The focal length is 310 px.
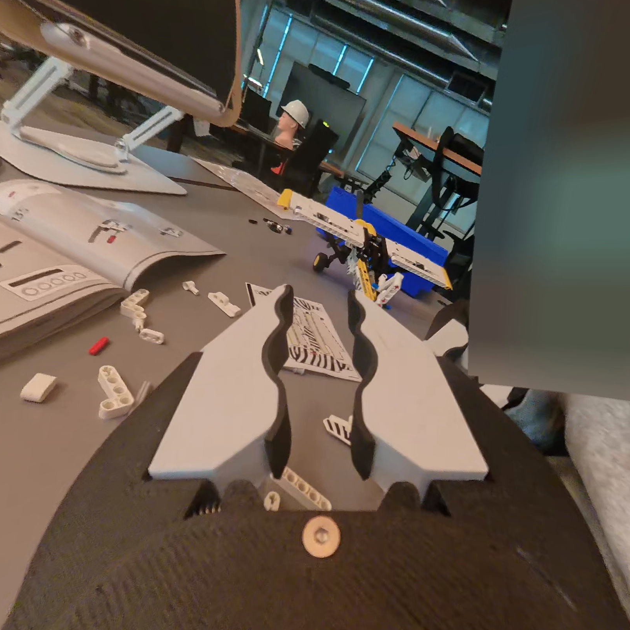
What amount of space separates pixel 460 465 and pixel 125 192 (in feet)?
1.635

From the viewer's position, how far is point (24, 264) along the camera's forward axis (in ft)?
0.673

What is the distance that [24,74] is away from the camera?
11.668ft

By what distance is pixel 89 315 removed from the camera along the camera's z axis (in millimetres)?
221

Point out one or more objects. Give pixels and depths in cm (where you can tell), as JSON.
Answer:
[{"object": "open instruction booklet", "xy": [45, 256], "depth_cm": 22.0}, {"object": "white L-shaped beam", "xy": [115, 392], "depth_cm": 17.6}, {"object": "red pin", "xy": [98, 345], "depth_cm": 20.0}, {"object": "blue plastic bin", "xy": [398, 223]}, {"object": "grey worktop", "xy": [53, 454], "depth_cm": 14.5}]

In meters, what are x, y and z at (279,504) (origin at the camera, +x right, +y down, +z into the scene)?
(-0.018, 0.102, 0.167)

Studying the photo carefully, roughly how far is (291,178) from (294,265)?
2.381 m

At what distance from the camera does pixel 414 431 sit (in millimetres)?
70

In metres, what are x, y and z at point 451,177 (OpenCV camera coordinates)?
(0.784, -0.785, 1.788)

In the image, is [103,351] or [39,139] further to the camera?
[39,139]

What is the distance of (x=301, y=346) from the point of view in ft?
0.999

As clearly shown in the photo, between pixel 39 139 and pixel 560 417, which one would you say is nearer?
pixel 560 417

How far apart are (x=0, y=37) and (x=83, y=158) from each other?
5.934m

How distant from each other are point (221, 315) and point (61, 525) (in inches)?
9.64

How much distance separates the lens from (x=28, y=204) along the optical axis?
25.2 centimetres

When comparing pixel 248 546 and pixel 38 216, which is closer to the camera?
pixel 248 546

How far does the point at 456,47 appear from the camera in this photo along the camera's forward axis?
428.0 centimetres

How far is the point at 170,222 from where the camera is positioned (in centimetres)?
40.9
